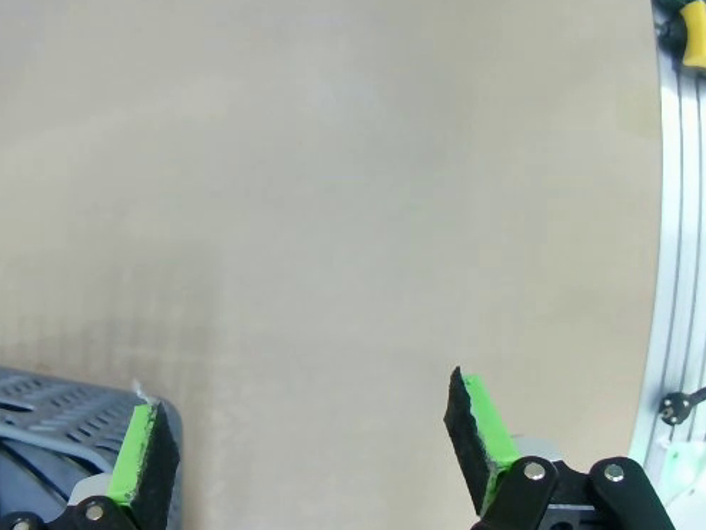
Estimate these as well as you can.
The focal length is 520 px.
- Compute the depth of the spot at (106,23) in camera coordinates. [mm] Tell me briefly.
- The spot at (106,23) sits 301 mm from the camera.
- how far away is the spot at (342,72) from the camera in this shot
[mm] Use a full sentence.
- The z-distance from the camera to the spot at (342,72) is 312 mm.
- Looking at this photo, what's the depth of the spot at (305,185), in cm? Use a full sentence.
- The camera is separated from the spot at (305,185) by 30.9 cm.
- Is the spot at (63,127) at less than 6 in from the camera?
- no
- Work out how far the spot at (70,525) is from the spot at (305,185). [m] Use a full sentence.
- The actual distance between the spot at (70,525) and the spot at (305,185) is close to 0.248 m.
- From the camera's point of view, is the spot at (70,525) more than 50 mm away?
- yes
